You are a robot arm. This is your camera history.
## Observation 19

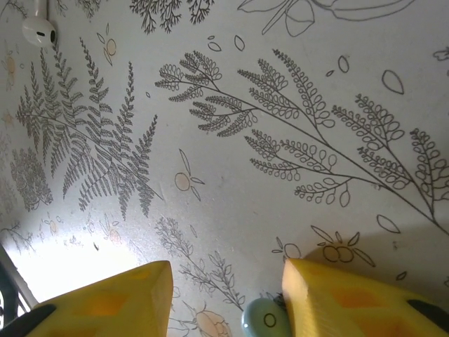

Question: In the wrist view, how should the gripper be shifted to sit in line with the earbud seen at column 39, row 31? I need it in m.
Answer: left 0.103 m / up 0.077 m

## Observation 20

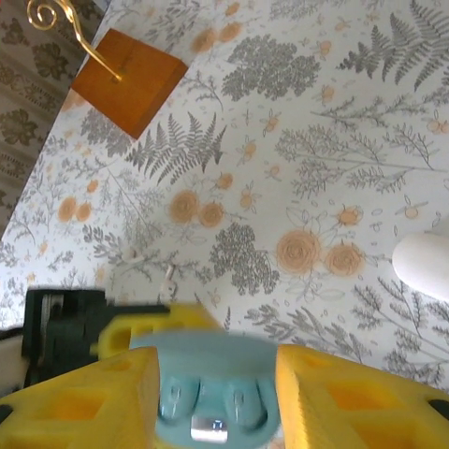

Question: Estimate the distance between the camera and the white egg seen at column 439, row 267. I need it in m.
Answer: roughly 0.246 m

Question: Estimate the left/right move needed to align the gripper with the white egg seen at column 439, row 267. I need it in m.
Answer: right 0.154 m

